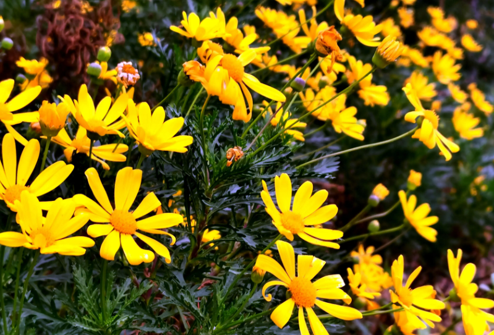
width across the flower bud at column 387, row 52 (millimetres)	12
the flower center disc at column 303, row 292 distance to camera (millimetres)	233
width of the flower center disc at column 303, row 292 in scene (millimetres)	15
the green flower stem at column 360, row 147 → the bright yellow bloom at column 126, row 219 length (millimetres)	130
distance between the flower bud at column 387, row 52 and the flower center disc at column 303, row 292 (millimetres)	133
